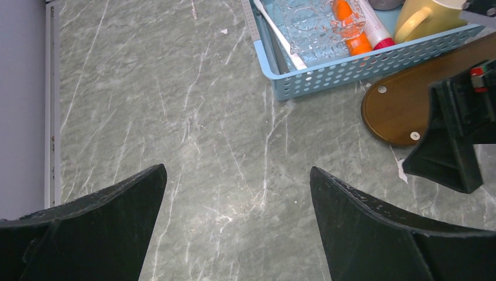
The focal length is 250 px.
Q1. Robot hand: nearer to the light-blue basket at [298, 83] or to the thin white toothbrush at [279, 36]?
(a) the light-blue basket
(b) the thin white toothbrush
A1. a

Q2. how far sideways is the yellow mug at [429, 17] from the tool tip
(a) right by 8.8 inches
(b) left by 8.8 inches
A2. a

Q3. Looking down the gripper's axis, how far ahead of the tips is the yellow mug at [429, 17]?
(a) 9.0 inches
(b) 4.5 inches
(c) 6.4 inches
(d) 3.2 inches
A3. a

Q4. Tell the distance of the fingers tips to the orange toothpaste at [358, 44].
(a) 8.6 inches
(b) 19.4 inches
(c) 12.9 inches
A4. c

